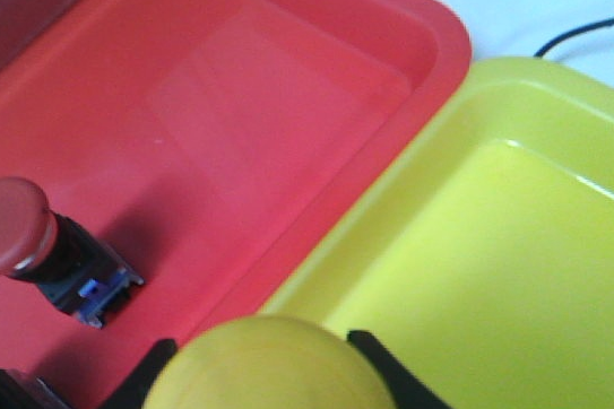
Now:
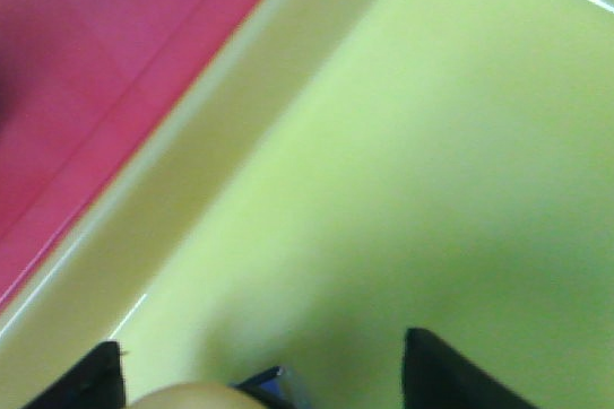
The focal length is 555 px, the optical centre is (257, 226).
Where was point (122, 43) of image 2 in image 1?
[249, 207]
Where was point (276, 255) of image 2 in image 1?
hidden
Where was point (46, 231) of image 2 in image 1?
hidden
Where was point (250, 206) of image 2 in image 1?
hidden
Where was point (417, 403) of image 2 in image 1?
on the gripper
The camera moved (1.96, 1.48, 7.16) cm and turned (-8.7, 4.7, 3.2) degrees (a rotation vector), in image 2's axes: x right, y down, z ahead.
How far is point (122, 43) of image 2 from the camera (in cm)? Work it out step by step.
Same point in image 1: (249, 207)
Lens distortion: small
Corrected for the turn = (249, 207) rotated by (8.7, -4.7, -3.2) degrees = (199, 123)
Parallax in y = 123 - 43 = 80 px
Pixels from centre = 123 - 226 = -103 px
Depth = (focal length * move down - pixels from centre * move ahead) / parallax = (555 * 1.48 - (-103) * 7.16) / 80 = (821.4 - (-737.48)) / 80 = 1558.88 / 80 = 19.5 cm
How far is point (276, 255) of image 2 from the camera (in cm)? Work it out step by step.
Same point in image 1: hidden, so can't triangulate
Depth by eye ≈ 16.6 cm
